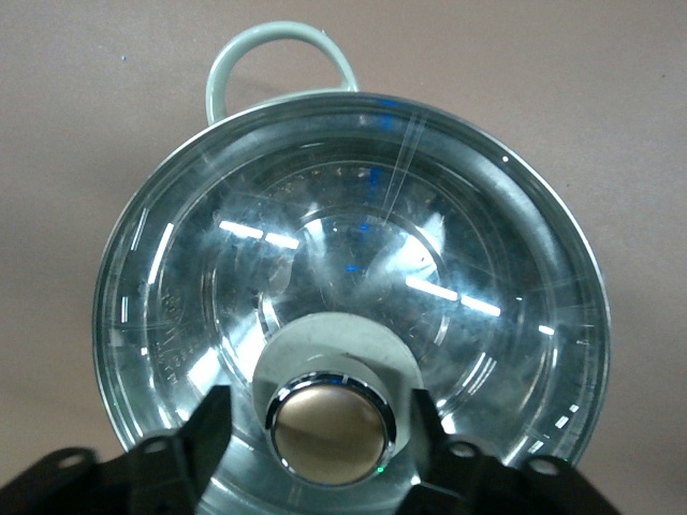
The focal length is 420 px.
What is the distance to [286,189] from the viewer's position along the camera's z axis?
21.0 centimetres

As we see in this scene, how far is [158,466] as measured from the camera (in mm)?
102

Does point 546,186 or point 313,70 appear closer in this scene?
point 546,186

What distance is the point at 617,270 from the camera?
0.31 meters

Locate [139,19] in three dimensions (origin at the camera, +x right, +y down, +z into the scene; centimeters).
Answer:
(-15.1, -17.6, 30.0)

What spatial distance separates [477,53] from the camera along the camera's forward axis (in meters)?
0.29

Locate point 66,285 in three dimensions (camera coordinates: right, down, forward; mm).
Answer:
(-235, 20, 345)

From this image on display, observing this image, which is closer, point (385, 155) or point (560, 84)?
point (385, 155)

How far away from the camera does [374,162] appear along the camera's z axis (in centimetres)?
19.7

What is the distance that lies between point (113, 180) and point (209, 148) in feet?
0.62

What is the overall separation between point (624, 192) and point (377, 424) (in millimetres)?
271

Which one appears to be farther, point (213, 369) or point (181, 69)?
point (181, 69)

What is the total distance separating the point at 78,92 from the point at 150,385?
0.24 m

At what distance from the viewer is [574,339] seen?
0.19 meters

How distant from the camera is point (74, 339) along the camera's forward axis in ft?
1.16

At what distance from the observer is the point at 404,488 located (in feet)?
0.65

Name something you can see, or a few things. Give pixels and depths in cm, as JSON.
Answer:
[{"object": "copper knob", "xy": [330, 424], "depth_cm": 13.7}]
